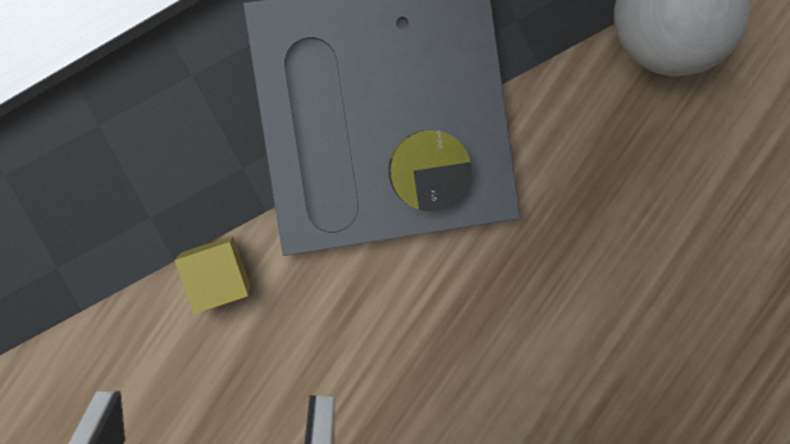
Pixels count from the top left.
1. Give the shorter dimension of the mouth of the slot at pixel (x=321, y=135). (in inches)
1.0 inches.
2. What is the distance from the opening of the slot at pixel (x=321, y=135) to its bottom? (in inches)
0.2 inches.
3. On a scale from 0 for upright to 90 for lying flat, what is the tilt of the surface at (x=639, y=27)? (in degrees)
25 degrees.
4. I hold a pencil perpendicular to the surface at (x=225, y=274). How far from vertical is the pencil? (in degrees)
0 degrees.
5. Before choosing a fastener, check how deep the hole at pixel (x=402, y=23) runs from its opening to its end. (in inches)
0.2 inches.
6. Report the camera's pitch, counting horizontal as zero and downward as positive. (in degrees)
81 degrees.
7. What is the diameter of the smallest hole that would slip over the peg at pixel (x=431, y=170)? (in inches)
1.5 inches.
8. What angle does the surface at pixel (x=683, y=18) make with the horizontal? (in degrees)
25 degrees.
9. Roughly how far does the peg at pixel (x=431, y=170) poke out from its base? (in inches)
0.4 inches.
